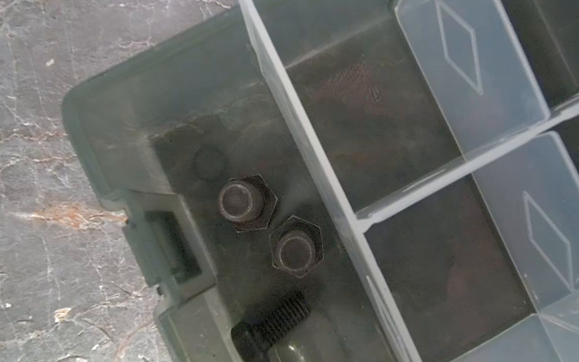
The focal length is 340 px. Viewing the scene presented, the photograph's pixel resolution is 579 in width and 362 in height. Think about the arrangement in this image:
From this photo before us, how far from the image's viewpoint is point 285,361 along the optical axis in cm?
14.6

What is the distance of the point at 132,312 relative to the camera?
15.2 cm

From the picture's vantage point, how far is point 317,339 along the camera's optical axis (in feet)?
0.481

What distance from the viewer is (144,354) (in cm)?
14.9

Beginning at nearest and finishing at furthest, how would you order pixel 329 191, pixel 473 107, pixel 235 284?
pixel 329 191 < pixel 473 107 < pixel 235 284

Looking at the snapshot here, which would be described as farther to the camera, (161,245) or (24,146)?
(24,146)

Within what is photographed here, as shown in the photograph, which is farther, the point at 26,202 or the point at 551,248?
the point at 26,202

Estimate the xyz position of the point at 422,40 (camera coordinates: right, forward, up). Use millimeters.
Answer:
(56, 144, 55)

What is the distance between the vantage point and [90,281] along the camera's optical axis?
0.154 meters

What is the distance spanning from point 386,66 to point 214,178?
9.1cm

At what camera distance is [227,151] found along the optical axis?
0.511ft

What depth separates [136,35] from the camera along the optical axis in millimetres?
165

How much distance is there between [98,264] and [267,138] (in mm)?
91

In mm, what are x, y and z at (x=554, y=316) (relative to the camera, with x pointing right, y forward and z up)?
(108, 131, -52)

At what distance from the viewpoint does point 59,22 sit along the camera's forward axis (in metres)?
0.166

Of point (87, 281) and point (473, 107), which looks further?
point (87, 281)

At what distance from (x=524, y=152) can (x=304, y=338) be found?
0.109 metres

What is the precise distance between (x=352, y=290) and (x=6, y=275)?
152 mm

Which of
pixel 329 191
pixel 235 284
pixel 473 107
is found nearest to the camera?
pixel 329 191

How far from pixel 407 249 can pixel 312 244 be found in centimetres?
5.4

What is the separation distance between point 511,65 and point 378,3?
0.067 meters

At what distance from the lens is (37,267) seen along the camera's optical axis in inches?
6.10

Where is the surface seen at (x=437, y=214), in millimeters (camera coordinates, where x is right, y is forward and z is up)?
(66, 150, -14)
